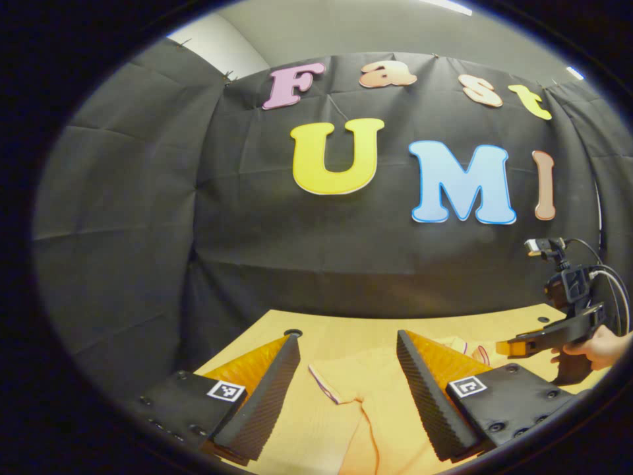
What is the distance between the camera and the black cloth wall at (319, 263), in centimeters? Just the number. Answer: 73.1
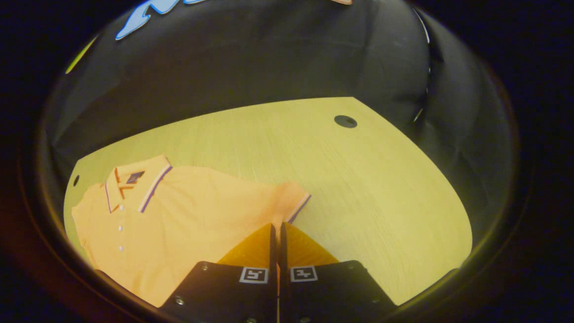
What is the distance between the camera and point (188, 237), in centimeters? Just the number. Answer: 13.2
